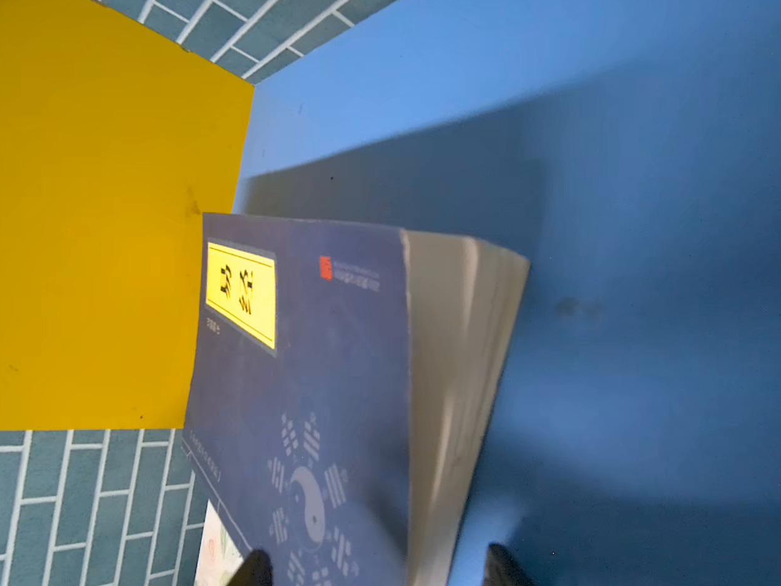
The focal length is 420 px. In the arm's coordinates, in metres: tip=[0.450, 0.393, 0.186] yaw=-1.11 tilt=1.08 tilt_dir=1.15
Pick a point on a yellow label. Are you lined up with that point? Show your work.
Yellow label: at (241, 273)
Going straight down, the gripper lands at: (386, 565)
Error right in the image ≈ -0.084 m
Error up in the image ≈ 0.094 m
Image right, in the arm's axes = (cos(yaw), sin(yaw)) = (cos(-1.11), sin(-1.11)) = (0.445, -0.896)
Image up, in the arm's axes = (-sin(yaw), cos(yaw)) = (0.896, 0.445)
Move = error right × image right + error up × image up = -0.084 × (0.445, -0.896) + 0.094 × (0.896, 0.445) = (0.047, 0.117) m
Goal = tip + move = (0.450, 0.393) + (0.047, 0.117) = (0.497, 0.510) m
Distance to move = √(0.047² + 0.117²) = 0.126 m
Lined up (within 0.02 m)? 0.126 ≥ 0.02, so no
